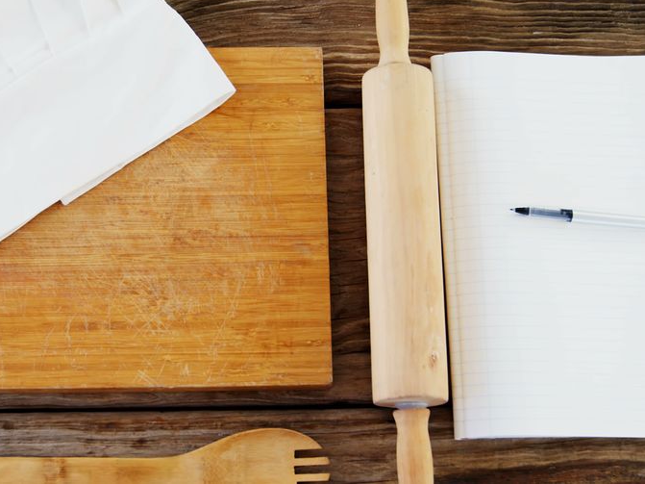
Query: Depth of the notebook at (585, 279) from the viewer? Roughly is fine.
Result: approximately 94 cm
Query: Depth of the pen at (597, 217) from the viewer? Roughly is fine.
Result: approximately 94 cm
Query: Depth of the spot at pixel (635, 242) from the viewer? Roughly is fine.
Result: approximately 95 cm
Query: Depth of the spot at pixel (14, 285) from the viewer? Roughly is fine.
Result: approximately 94 cm
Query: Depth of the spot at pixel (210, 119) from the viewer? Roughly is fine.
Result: approximately 97 cm
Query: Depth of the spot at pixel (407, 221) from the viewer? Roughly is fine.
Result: approximately 91 cm
